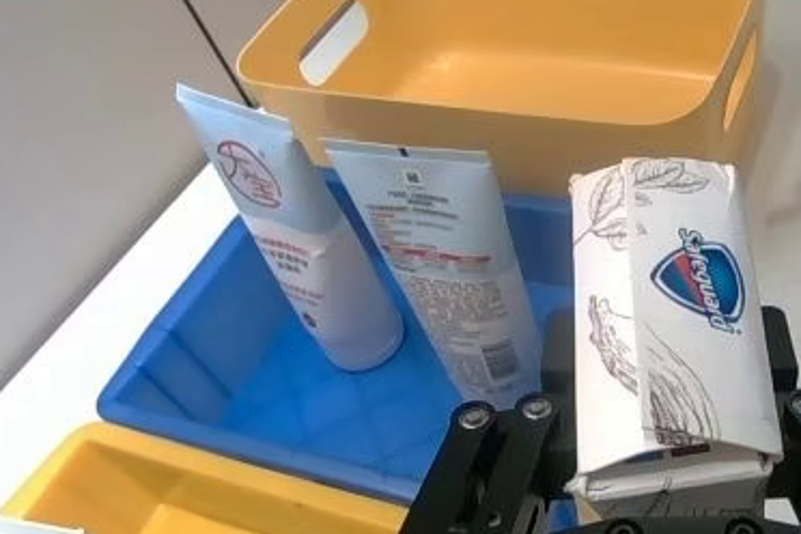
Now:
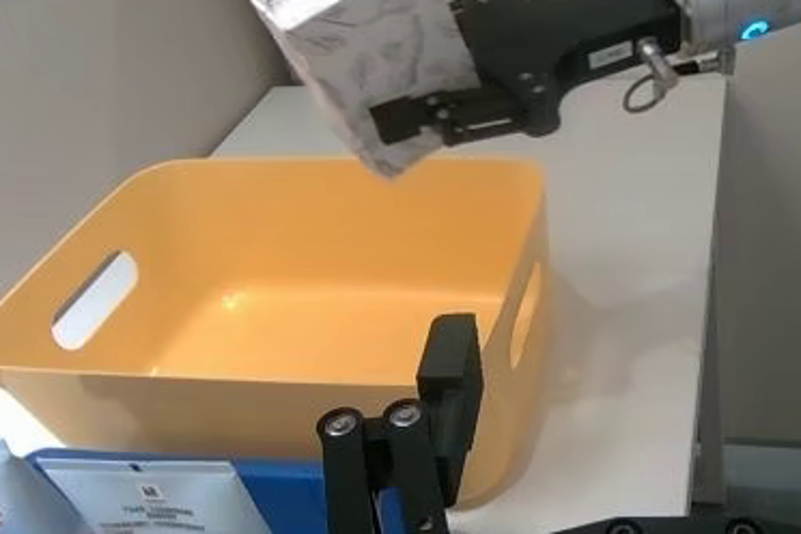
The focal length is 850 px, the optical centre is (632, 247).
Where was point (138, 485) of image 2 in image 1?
[403, 171]
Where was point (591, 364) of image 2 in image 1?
[792, 147]
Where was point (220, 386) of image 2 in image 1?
[456, 114]
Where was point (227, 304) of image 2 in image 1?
[444, 66]
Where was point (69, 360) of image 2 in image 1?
[315, 92]
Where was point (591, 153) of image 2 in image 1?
out of view
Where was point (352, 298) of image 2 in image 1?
[561, 65]
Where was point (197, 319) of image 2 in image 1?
[419, 72]
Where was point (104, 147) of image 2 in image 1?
out of view
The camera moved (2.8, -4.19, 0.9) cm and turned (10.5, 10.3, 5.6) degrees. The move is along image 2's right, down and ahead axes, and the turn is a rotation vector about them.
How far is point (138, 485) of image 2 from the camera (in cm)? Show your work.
Same point in image 1: (403, 171)
Lens distortion: small
With the camera's turn undone = (403, 171) rotated by (-10.5, -10.3, -5.6) degrees = (229, 360)
Disparity in y = 360 - 485 = -125 px
Pixels from centre = 360 - 247 = 113 px
Depth = (focal length * move down - pixels from centre * move ahead) / disparity = (850 * (-4.19) - 113 * 0.9) / (-125) = (-3561.5 - 101.7) / (-125) = -3663.2 / (-125) = 29.3 cm
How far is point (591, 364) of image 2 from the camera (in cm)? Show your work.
Same point in image 1: (792, 147)
Lens distortion: small
With the camera's turn undone = (792, 147) rotated by (-10.5, -10.3, -5.6) degrees = (634, 296)
Disparity in y = 296 - 364 = -68 px
Pixels from centre = 296 - 247 = 49 px
Depth = (focal length * move down - pixels from centre * move ahead) / disparity = (850 * (-4.19) - 49 * 0.9) / (-68) = (-3561.5 - 44.1) / (-68) = -3605.6 / (-68) = 53.0 cm
